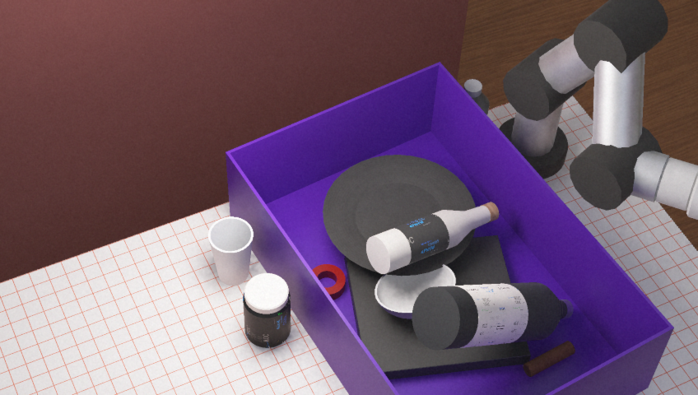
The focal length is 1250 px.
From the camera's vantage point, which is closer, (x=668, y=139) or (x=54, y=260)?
(x=54, y=260)

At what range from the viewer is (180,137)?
8.124ft

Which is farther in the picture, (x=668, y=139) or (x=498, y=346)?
(x=668, y=139)

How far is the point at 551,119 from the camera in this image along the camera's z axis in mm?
2073

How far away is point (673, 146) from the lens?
3.108 m

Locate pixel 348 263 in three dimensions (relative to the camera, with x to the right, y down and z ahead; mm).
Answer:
(-1, 106, 1999)

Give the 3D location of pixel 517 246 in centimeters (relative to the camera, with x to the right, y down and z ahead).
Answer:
(27.7, 8.0, 206.2)

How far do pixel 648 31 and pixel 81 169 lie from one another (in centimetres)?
113.5

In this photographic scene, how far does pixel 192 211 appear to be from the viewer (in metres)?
2.669

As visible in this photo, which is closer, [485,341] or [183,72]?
[485,341]

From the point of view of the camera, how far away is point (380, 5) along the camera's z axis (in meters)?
2.457

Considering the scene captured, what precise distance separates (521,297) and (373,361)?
253mm

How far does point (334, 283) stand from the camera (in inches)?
78.92

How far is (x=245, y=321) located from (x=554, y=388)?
47.8 centimetres

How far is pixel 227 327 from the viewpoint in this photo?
1.950m

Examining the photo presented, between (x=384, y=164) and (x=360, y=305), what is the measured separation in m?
0.260

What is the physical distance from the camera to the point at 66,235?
2.540m
